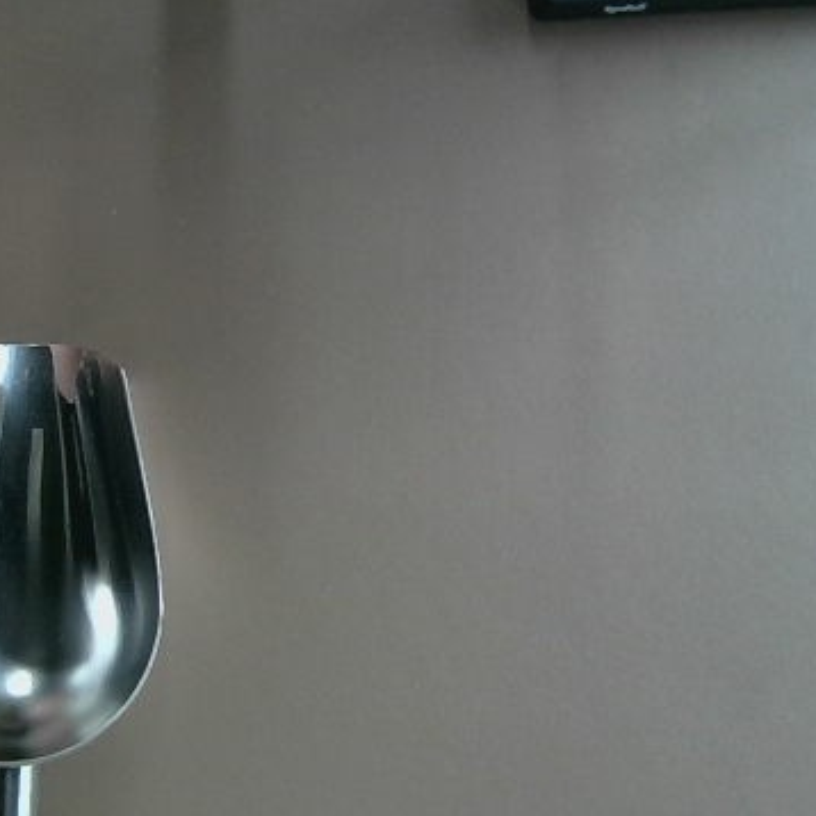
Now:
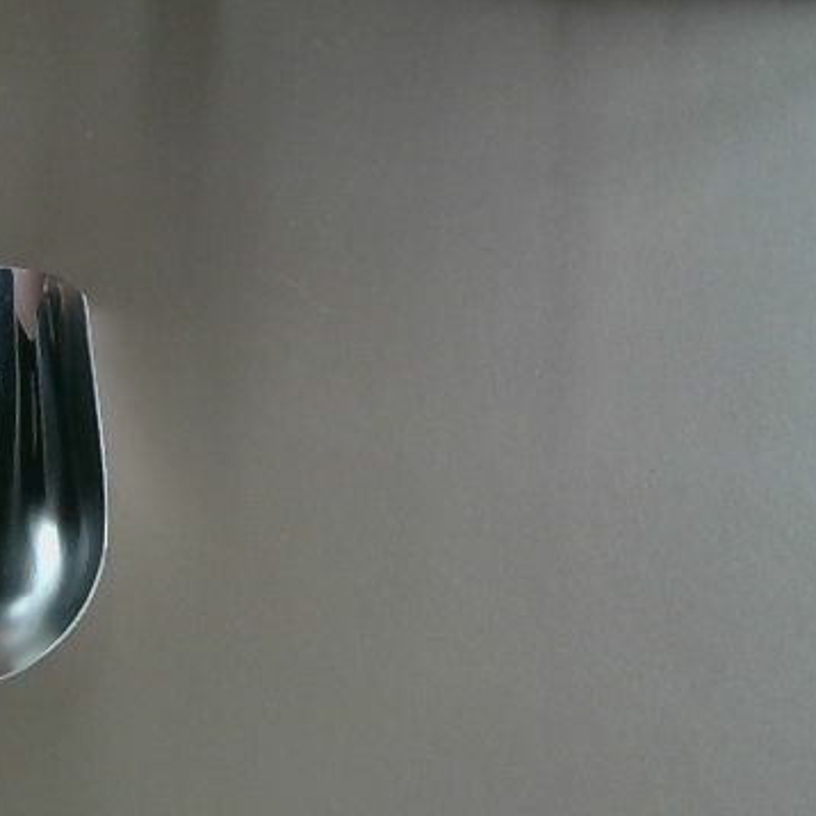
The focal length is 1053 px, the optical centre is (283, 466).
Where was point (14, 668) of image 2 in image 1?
[82, 738]
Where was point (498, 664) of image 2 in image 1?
[546, 698]
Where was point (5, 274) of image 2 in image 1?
[43, 351]
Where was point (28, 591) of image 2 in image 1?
[87, 658]
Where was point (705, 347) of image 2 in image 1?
[724, 375]
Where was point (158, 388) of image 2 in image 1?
[197, 451]
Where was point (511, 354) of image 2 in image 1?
[536, 394]
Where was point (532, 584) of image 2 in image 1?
[573, 617]
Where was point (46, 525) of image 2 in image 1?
[101, 592]
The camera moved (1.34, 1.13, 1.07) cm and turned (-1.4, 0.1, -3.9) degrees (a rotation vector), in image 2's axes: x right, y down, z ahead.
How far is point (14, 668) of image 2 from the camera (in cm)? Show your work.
Match in image 1: (82, 738)
Lens distortion: small
Without the rotation = (82, 738) rotated by (1.4, -0.1, 3.9) degrees = (64, 697)
Parallax in x = 64 - 14 = 50 px
Pixels from centre = 64 - 283 = -219 px
Depth = (focal length * move right - pixels from centre * move ahead) / parallax = (1053 * 1.34 - (-219) * 1.07) / 50 = (1411.02 - (-234.33)) / 50 = 1645.35 / 50 = 32.9 cm
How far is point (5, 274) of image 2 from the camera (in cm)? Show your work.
Match in image 1: (43, 351)
Lens distortion: small
Without the rotation = (43, 351) rotated by (1.4, -0.1, 3.9) degrees = (50, 309)
Parallax in x = 50 - 5 = 45 px
Pixels from centre = 50 - 283 = -233 px
Depth = (focal length * move right - pixels from centre * move ahead) / parallax = (1053 * 1.34 - (-233) * 1.07) / 45 = (1411.02 - (-249.31)) / 45 = 1660.33 / 45 = 36.9 cm
